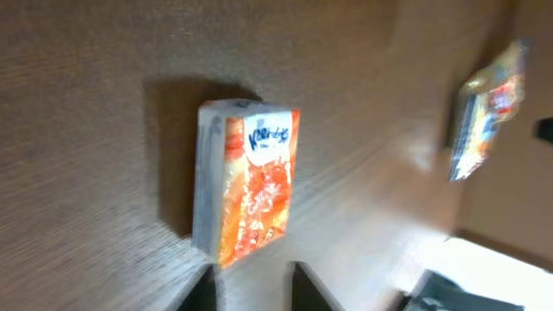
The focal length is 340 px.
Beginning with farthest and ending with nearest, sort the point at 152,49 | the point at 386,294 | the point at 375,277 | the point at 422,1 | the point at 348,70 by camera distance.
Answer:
the point at 386,294
the point at 375,277
the point at 422,1
the point at 348,70
the point at 152,49

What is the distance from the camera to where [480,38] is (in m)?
0.49

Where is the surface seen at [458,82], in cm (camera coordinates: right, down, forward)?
(24.3, -9.7, 47.0)

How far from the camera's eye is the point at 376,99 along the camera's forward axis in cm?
29.2

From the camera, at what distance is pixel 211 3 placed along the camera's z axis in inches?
5.71

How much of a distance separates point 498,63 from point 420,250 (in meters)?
0.31

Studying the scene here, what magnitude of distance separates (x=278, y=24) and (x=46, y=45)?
111 millimetres

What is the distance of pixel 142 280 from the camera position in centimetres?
15.6

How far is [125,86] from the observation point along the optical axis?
0.13m

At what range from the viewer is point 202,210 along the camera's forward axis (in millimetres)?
159

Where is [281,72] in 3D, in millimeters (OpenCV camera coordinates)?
(3, -46, 191)

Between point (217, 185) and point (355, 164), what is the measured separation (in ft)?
0.58

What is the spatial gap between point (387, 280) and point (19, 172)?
46.8cm

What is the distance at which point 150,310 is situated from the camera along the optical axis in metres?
0.17

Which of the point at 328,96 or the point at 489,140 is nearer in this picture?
the point at 328,96

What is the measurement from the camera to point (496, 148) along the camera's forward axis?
70.0cm

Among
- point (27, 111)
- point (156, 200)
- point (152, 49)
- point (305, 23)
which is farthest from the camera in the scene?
point (305, 23)

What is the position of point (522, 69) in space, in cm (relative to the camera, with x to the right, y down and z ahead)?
(43.5, -15.3, 62.7)

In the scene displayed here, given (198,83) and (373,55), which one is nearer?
(198,83)

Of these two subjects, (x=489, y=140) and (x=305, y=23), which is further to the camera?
(x=489, y=140)

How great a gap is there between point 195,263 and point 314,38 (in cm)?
14.5

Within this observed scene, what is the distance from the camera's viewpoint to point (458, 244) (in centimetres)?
82.5

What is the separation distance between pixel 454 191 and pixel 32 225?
2.212ft
